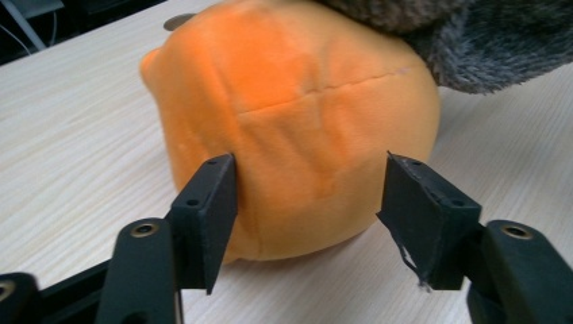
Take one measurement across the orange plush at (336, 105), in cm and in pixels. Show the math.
Actual size ≈ 13.1 cm
Endpoints: (170, 157), (430, 76)
Size in pixels = √((430 - 170)² + (157 - 76)²) = 272 px
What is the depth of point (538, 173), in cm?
17.8
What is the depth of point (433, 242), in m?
0.07
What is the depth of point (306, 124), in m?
0.12
